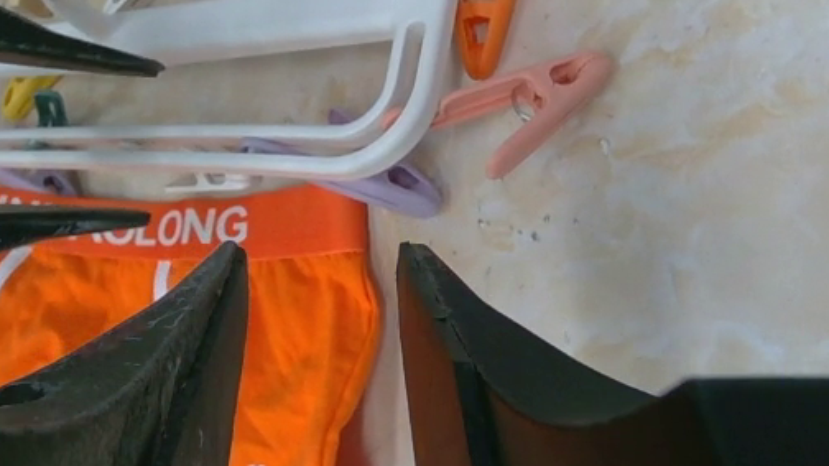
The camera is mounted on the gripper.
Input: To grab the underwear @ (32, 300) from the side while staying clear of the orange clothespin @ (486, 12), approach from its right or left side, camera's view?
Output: Left.
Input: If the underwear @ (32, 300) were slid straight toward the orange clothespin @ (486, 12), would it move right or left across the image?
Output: Right.
